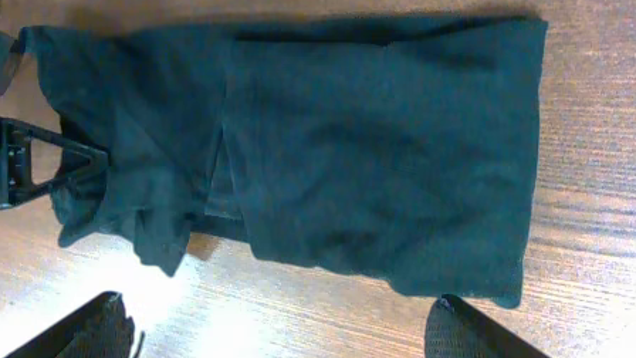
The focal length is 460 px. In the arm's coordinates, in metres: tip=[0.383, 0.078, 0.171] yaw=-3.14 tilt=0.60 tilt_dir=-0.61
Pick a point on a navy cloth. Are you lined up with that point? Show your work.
Navy cloth: pixel (324, 141)
Spot straight below the gripper: (436, 189)
Gap right in the picture ≈ -0.061 m
Gap up in the picture ≈ 0.023 m
Picture right, in the arm's axes = (cos(yaw), sin(yaw)) = (cos(-3.14), sin(-3.14)) = (-1.000, -0.002)
Picture up, in the arm's axes = (-sin(yaw), cos(yaw)) = (0.002, -1.000)
Move = gap right × picture right + gap up × picture up = -0.061 × (-1.000, -0.002) + 0.023 × (0.002, -1.000) = (0.061, -0.023) m
Goal = tip + move = (0.383, 0.078) + (0.061, -0.023) = (0.444, 0.055) m
Length of the move = √(0.061² + (-0.023)²) = 0.065 m
Lined up (within 0.02 m)? 0.065 ≥ 0.02, so no
